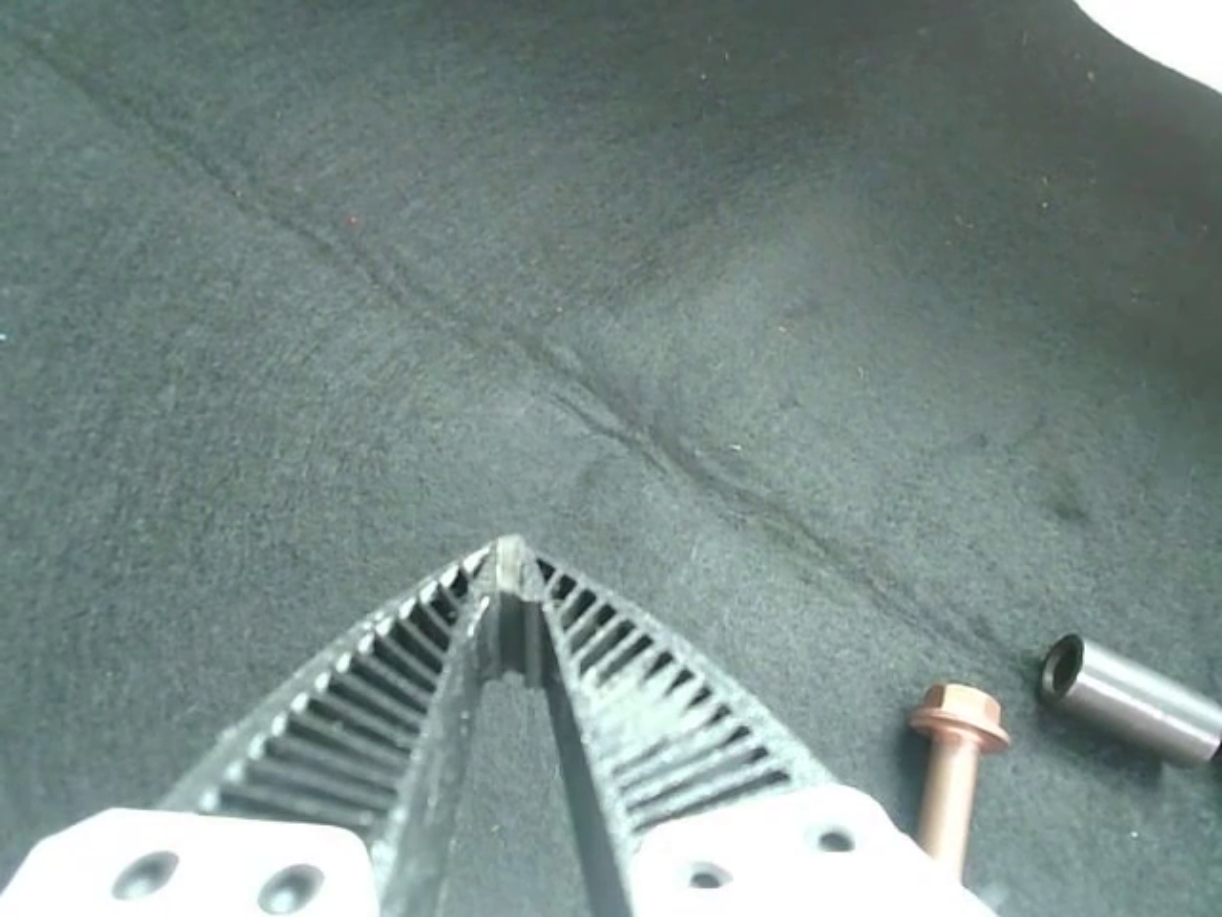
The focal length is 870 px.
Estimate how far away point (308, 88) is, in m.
0.264
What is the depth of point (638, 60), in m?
0.300
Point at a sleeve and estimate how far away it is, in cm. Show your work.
Position in the image: (1127, 702)
Edges: (1117, 740), (1149, 668)
Size in pixels = sqrt((1149 - 1117)^2 + (740 - 668)^2) = 79 px
Actual size ≈ 1.8 cm
Depth = focal length * actual size / size in pixels = 870 * 1.8 / 79 = 19.8 cm
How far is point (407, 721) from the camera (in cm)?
9.3
